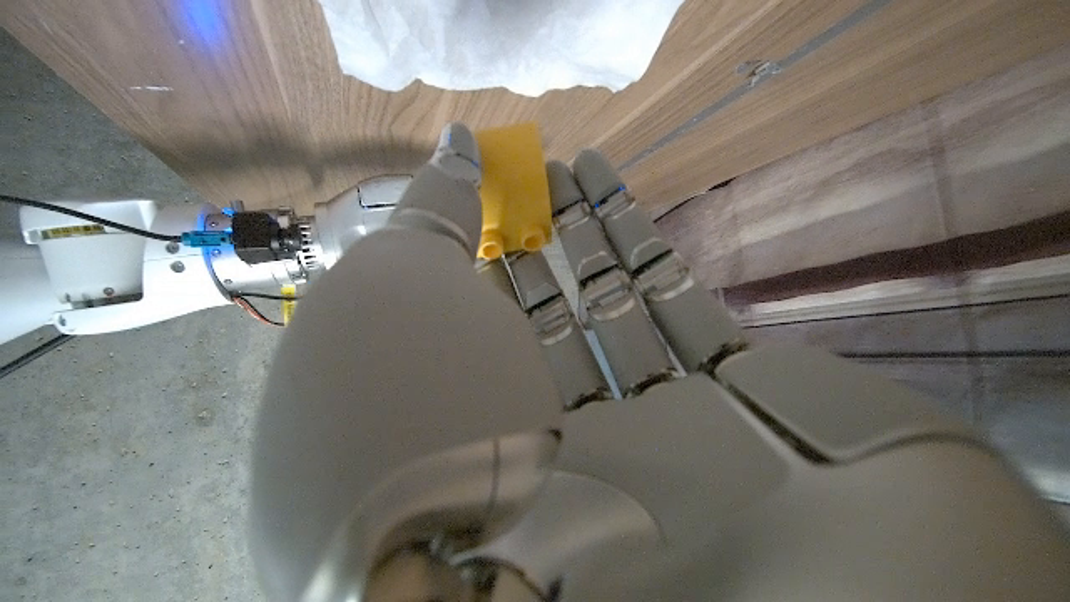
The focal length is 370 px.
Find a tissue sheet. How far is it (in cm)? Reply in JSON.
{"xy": [504, 40], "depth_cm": 22.6}
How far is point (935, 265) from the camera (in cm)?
41.4
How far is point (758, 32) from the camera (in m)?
0.256
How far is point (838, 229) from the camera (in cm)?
49.9
